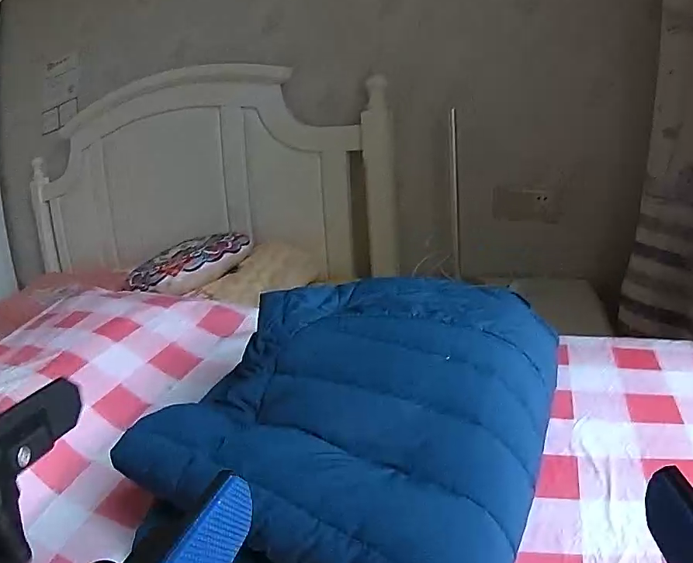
the small white side table seen at (562, 300) camera depth	1.06 meters
camera proximity the jacket seen at (383, 419) vs pixel (296, 129)	the jacket seen at (383, 419)
more distant of pixel (426, 512) / the white headboard seen at (197, 170)	the white headboard seen at (197, 170)
